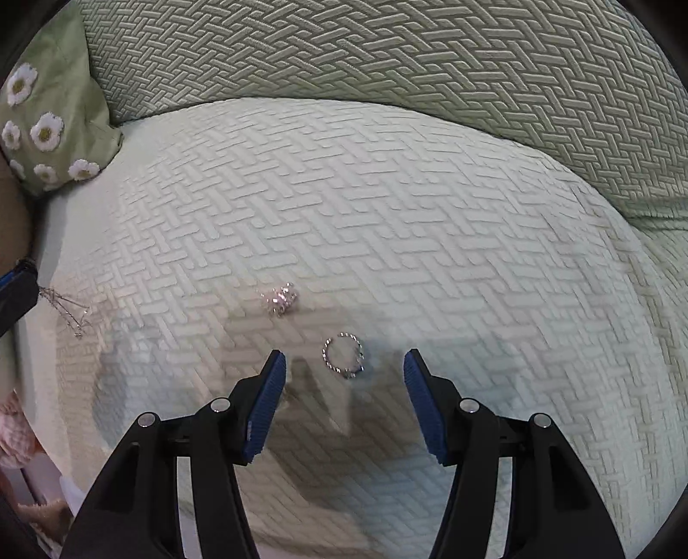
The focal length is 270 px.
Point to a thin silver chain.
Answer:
(65, 307)

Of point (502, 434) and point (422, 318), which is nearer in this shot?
point (502, 434)

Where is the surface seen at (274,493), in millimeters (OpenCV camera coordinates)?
(-39, 121, 114)

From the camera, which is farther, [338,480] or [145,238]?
[145,238]

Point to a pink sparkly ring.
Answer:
[281,299]

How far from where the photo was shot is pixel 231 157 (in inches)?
6.44

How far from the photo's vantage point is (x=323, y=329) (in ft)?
0.435

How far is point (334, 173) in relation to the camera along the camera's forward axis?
15.2 centimetres

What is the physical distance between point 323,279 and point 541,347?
130mm

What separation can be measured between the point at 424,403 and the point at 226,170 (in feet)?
0.592

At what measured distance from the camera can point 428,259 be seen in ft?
0.444

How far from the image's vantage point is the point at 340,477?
0.379ft

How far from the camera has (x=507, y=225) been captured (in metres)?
0.133

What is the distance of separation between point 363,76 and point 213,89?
127 mm

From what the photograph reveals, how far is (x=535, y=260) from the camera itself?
12.6cm

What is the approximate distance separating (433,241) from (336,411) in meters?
0.102

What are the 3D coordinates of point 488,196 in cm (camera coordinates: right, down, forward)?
(9.0, -5.3, 13.9)

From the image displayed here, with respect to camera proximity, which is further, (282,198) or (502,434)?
(282,198)

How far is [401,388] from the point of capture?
0.124 m

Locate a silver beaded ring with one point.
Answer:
(343, 354)
